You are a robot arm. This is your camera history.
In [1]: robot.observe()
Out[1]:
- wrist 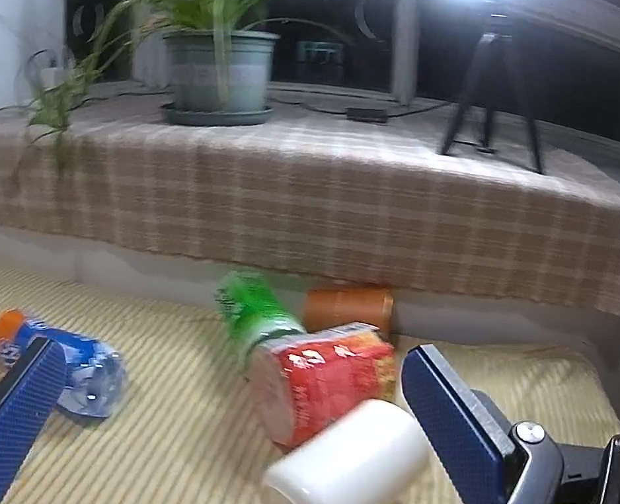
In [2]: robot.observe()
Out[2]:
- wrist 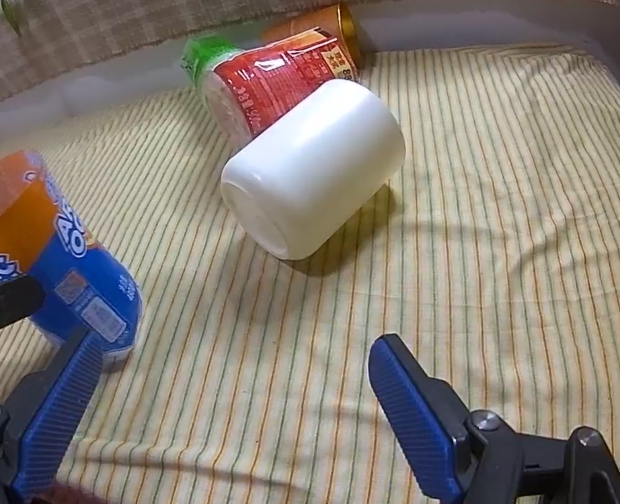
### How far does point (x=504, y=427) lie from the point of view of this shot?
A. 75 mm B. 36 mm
A.

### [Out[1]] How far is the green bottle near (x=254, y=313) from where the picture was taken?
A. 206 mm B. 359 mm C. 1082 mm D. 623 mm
B.

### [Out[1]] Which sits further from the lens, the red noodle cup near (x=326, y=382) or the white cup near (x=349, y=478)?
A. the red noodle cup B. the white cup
A.

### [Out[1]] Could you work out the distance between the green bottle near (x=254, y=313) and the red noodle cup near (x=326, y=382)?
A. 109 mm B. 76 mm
A.

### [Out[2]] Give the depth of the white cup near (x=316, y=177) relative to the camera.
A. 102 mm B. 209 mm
B.

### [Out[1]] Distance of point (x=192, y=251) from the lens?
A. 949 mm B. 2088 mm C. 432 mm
C.

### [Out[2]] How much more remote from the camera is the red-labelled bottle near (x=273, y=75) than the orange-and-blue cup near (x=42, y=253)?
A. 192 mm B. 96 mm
B.

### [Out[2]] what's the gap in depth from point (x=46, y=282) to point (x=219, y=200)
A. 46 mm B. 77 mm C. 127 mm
C.

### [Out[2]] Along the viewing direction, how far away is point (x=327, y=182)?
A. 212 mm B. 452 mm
A.

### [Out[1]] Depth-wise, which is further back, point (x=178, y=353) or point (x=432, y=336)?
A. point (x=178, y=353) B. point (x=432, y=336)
B.

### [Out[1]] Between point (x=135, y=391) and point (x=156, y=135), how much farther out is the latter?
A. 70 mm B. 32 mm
A.

